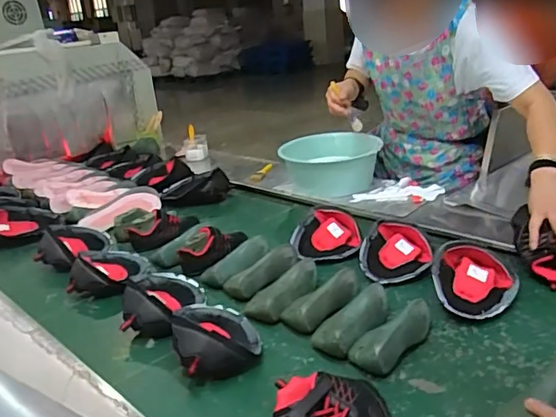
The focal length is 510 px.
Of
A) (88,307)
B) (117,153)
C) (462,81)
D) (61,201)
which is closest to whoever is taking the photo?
(88,307)

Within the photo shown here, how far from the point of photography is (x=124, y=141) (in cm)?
233.8

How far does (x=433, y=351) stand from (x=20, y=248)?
44.47 inches

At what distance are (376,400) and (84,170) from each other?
59.45 inches

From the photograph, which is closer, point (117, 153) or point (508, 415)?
point (508, 415)

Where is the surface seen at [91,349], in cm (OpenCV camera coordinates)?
(-35.0, 26.3, 95.2)

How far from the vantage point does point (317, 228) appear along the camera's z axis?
1.223 metres

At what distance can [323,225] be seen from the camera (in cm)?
122.3

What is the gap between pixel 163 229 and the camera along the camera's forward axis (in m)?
1.355

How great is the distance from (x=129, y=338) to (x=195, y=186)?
76.2 centimetres

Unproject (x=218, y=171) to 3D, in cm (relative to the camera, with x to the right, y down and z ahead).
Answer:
(-18.9, -11.7, 162.9)

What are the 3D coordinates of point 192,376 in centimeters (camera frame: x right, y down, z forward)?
(-13.6, 26.9, 81.4)

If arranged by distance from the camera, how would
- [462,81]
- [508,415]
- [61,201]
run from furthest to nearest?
[61,201], [462,81], [508,415]

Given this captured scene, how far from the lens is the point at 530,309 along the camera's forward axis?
3.025ft

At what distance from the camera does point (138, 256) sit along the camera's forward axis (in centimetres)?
124.1

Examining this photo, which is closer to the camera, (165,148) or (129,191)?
(129,191)

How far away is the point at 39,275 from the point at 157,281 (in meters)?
0.413

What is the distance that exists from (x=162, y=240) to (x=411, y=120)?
0.783 metres

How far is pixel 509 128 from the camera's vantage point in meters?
1.483

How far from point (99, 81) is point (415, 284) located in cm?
173.5

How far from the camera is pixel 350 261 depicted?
3.812 ft

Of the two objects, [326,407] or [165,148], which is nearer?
[326,407]

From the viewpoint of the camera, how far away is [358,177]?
1.515 metres
